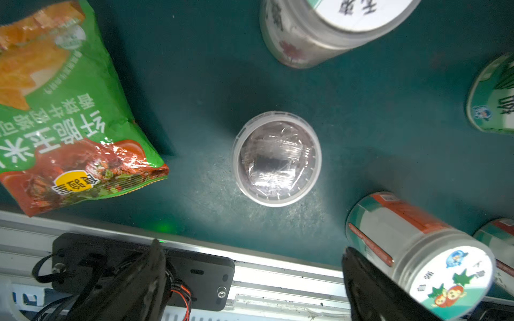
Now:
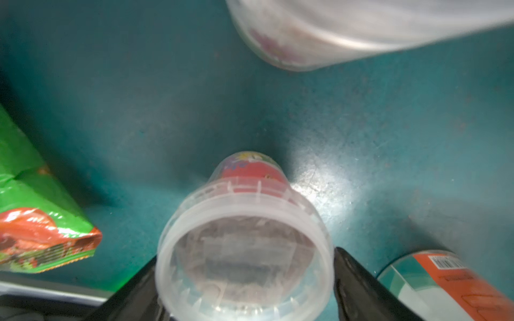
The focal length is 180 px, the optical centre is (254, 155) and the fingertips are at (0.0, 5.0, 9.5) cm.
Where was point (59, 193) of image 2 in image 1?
[146, 137]
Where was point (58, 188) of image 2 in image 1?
[144, 135]
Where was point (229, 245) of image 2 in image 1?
[269, 144]
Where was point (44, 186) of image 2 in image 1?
[139, 130]
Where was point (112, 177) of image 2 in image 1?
[175, 135]
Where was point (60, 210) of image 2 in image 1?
[149, 146]
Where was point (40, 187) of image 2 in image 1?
[138, 130]
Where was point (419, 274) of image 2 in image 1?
[374, 203]
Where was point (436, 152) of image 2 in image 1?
[378, 122]
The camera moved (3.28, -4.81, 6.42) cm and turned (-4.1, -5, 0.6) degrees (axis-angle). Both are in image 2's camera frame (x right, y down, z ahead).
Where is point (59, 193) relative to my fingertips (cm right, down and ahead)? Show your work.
Match in image 1: (146, 137)
Lens distortion: small
With the camera's turn undone = (146, 137) rotated by (4.1, 5, -0.6) degrees = (165, 126)
Disparity in x = 165 - 59 = 106 px
Pixels from centre = 165 - 254 = -89 px
Depth = (focal length * move right - pixels from centre * move ahead) / disparity = (180 * 3.28 - (-89) * 6.42) / 106 = (590.4 - (-571.38)) / 106 = 1161.78 / 106 = 11.0 cm
Right of the camera = (x - centre x) * depth / focal length = (59 - 254) * 11.0 / 180 = -11.9 cm
Down from the camera = (y - centre y) * depth / focal length = (193 - 155) * 11.0 / 180 = 2.3 cm
From the fingertips = (right, down, depth) - fingertips = (-11.9, 2.3, 11.0) - (0.0, 5.0, 9.5) = (-11.9, -2.7, 1.5) cm
Would closing now pinch that exact spot? no
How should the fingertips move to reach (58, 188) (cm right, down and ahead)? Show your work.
Match in image 1: (144, 135)
Lens distortion: small
With the camera's turn undone = (144, 135) rotated by (4.1, 5, -0.6) degrees = (163, 124)
Disparity in x = 163 - 58 = 105 px
Pixels from centre = 163 - 254 = -91 px
Depth = (focal length * move right - pixels from centre * move ahead) / disparity = (180 * 3.28 - (-91) * 6.42) / 105 = (590.4 - (-584.22)) / 105 = 1174.62 / 105 = 11.2 cm
Right of the camera = (x - centre x) * depth / focal length = (58 - 254) * 11.2 / 180 = -12.2 cm
Down from the camera = (y - centre y) * depth / focal length = (188 - 155) * 11.2 / 180 = 2.1 cm
From the fingertips = (right, down, depth) - fingertips = (-12.2, 2.1, 11.2) - (0.0, 5.0, 9.5) = (-12.2, -2.9, 1.7) cm
Would closing now pinch that exact spot? no
